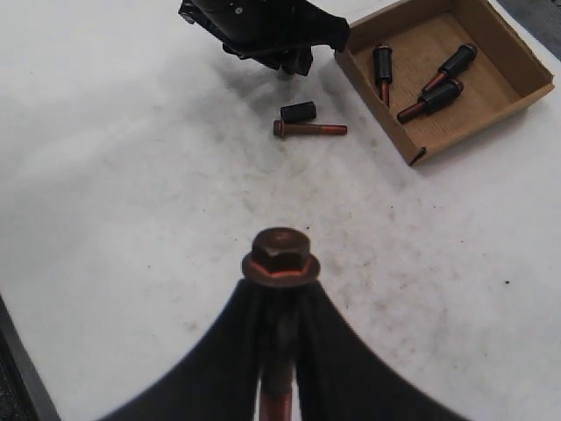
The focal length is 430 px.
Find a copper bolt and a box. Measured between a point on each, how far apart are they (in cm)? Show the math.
Copper bolt: pixel (283, 129), depth: about 41.8 cm
Box: pixel (425, 31), depth: about 47.4 cm
Offset in the image plane: about 19.4 cm
Depth offset = 47.4 - 41.8 = 5.6 cm
Total distance = sqrt(offset in the image plane^2 + depth offset^2) = sqrt(19.4^2 + 5.6^2) = 20.2 cm
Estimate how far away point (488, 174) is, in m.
0.419
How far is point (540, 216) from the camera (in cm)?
40.5
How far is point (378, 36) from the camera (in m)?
0.461
